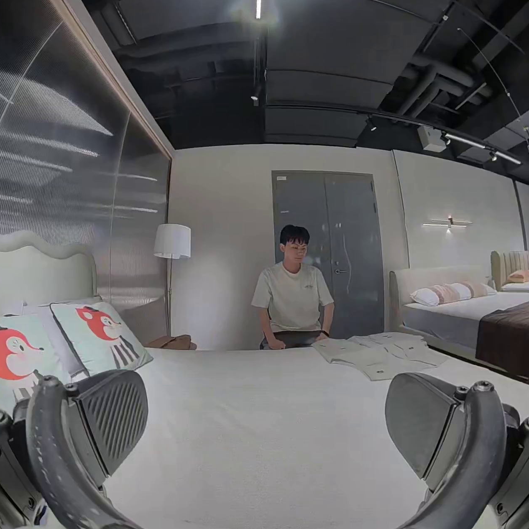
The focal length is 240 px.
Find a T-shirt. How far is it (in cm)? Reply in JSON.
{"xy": [292, 297], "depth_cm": 160.8}
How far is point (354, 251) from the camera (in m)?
2.95
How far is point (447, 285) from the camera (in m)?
2.52
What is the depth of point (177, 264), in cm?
275.7
